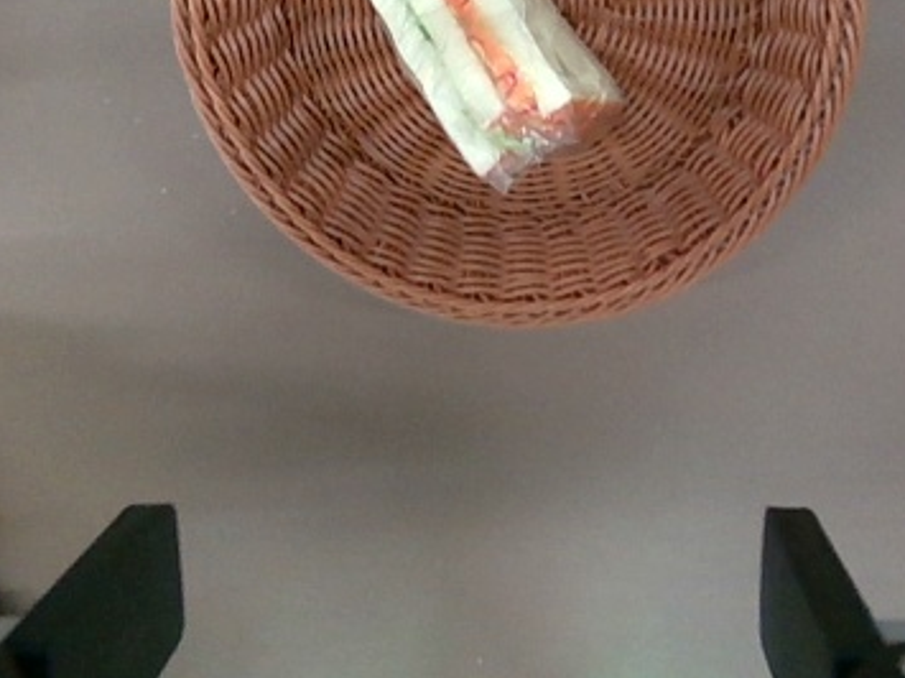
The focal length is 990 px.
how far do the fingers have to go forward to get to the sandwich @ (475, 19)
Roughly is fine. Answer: 227 millimetres.
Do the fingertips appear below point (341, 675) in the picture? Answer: No.
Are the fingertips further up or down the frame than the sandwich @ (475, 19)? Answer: In the frame, the fingertips appear further down.
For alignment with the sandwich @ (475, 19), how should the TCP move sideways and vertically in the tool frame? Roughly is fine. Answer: You'd go 16 millimetres to the left and 86 millimetres up.
